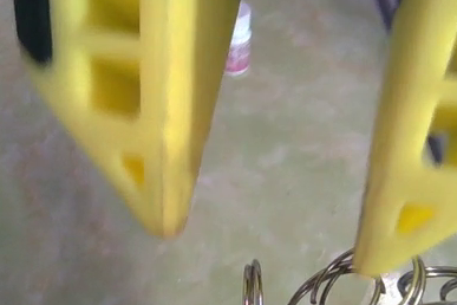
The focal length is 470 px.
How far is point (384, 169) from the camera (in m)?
0.069
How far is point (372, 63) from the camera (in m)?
0.385
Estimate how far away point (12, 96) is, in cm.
35.0
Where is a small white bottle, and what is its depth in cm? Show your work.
Location: (236, 65)
Endpoints: (235, 76), (249, 8)
Size in pixels = sqrt((249 - 235)^2 + (76 - 8)^2) = 69 px
Real size: about 5.4 cm
Distance = focal length * real size / size in pixels = 470 * 5.4 / 69 = 36.8 cm
